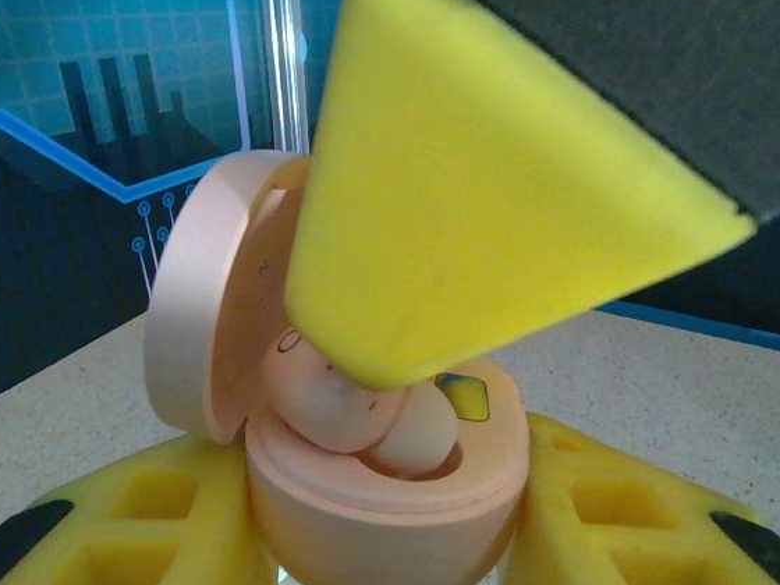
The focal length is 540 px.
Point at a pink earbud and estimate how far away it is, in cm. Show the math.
Pixel: (403, 428)
Endpoints: (262, 370), (453, 445)
Apparent span = √((453 - 262)² + (445 - 370)²) = 205 px
Physical span ≈ 2.6 cm
Depth = focal length × physical span / apparent span = 540 × 2.6 / 205 = 6.8 cm
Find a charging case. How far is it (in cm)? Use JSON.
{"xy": [341, 524], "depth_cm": 5.8}
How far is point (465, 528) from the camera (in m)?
0.059
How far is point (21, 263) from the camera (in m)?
0.524
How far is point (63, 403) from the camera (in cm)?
51.3
